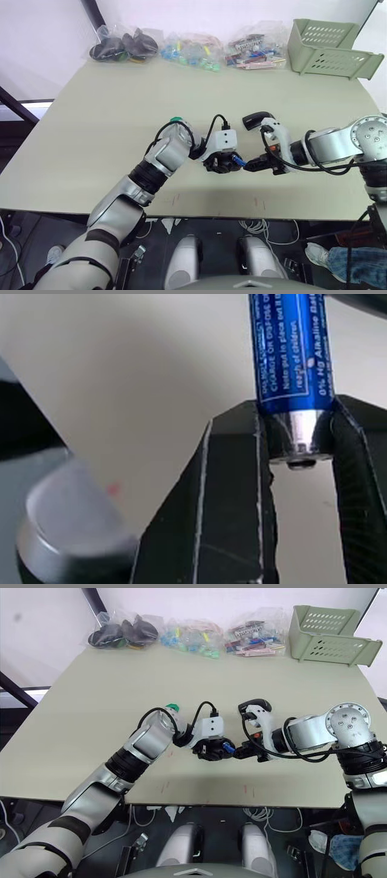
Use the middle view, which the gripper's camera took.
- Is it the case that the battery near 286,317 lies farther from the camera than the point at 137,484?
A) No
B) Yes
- A
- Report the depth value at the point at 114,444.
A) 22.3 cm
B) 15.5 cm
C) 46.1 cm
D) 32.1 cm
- A
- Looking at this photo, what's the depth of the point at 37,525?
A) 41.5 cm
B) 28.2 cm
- A
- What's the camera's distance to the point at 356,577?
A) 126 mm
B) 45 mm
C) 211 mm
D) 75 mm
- D
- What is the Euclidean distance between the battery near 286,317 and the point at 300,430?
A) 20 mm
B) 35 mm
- A
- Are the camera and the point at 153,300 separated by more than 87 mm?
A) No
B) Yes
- B
